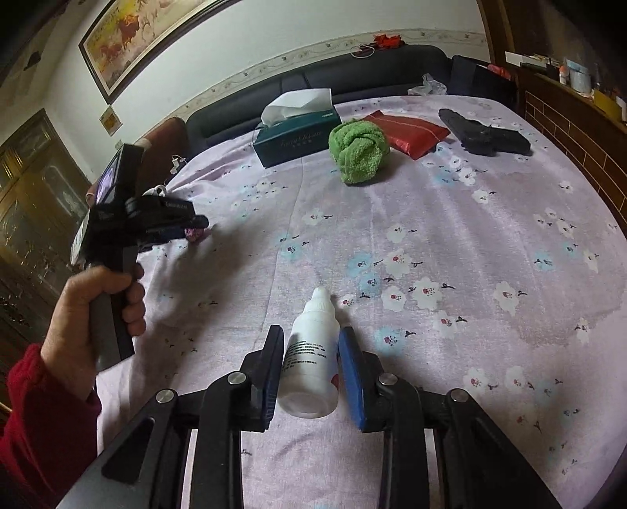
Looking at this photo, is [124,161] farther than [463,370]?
Yes

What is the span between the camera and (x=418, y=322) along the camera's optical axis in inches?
5.86

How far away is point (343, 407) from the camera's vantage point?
13.1 cm

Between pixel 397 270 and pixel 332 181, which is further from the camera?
pixel 332 181

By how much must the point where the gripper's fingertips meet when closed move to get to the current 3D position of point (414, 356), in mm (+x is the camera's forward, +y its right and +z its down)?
(7, 66, 18)

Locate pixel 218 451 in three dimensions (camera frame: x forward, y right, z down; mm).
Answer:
(47, -24, 48)

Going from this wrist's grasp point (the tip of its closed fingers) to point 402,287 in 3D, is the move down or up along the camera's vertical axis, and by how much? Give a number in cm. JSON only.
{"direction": "up", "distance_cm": 2.4}

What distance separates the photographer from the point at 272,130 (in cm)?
34.5

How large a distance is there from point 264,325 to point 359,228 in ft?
0.400

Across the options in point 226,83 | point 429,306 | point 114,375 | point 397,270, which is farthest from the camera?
point 226,83

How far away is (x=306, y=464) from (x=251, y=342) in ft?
0.338

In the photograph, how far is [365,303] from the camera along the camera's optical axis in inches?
6.76

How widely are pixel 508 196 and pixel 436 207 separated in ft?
0.296

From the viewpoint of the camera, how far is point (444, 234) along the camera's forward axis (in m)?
0.183

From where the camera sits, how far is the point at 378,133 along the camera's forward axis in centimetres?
23.4

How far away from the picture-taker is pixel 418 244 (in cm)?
18.6

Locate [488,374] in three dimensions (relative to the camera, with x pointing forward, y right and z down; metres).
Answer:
(0.109, 0.112, 0.065)

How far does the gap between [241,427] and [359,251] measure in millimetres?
166

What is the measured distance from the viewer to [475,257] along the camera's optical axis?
0.522 ft

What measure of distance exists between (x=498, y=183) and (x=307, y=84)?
1.299 metres

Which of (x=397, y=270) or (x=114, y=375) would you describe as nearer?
(x=397, y=270)

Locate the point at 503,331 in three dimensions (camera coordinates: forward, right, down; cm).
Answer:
(11.9, 13.1, 4.1)

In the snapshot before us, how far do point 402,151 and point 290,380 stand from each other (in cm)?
30.5

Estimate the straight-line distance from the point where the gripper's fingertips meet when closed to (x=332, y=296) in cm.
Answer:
6.0

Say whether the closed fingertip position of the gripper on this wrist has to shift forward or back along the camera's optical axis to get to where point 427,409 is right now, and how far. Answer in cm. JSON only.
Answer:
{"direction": "back", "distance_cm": 6.4}

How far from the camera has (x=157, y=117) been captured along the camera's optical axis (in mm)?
1502

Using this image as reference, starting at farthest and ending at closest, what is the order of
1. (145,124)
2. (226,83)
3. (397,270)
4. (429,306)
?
(145,124)
(226,83)
(397,270)
(429,306)
